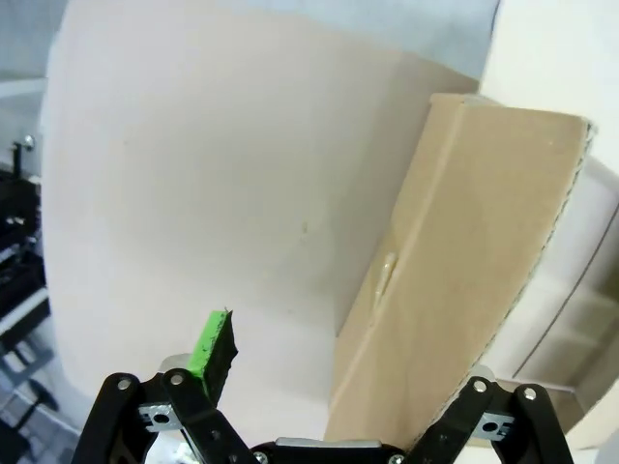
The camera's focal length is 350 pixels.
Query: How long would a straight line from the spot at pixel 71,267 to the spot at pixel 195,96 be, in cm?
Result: 27.4 cm.
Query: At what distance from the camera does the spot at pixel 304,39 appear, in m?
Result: 0.248 m.
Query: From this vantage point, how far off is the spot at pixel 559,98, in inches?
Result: 5.7 in.
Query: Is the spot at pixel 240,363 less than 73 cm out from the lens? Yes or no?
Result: Yes.
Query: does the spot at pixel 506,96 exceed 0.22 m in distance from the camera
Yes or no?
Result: No.
